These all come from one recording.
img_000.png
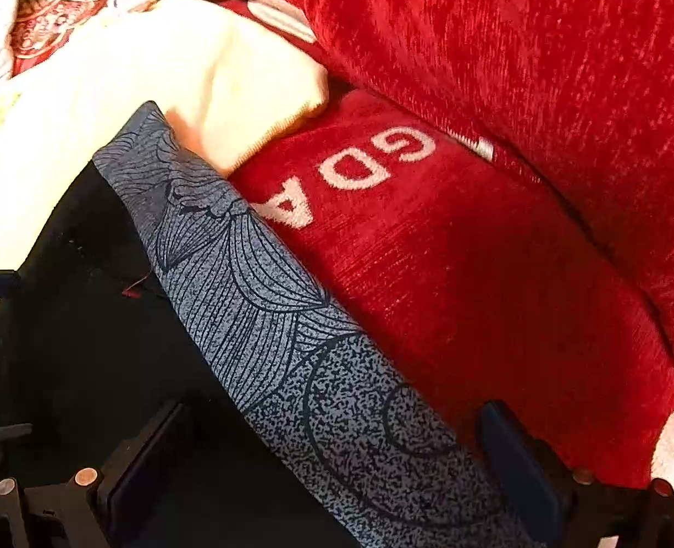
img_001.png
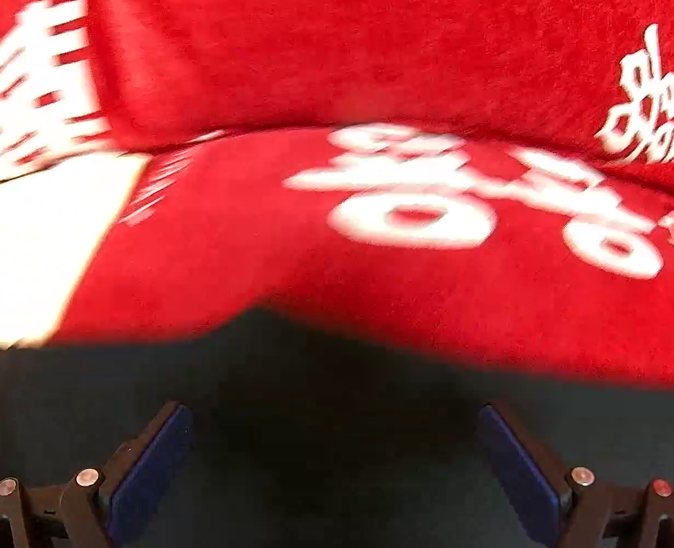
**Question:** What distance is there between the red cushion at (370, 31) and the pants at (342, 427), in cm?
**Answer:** 32cm or so.

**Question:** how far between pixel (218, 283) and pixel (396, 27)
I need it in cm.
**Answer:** Looks like 27cm.

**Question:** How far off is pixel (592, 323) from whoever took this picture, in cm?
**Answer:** 18cm, roughly.

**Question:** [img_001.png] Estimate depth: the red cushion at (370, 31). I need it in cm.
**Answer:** 26cm or so.

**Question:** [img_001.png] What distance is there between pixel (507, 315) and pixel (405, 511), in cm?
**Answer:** Best guess: 13cm.

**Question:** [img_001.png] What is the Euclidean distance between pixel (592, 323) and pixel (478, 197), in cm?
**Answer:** It comes to 14cm.

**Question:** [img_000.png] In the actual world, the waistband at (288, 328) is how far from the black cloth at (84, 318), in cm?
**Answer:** Straight line: 11cm.

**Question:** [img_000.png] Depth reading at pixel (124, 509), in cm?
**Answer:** Roughly 5cm from the viewpoint.

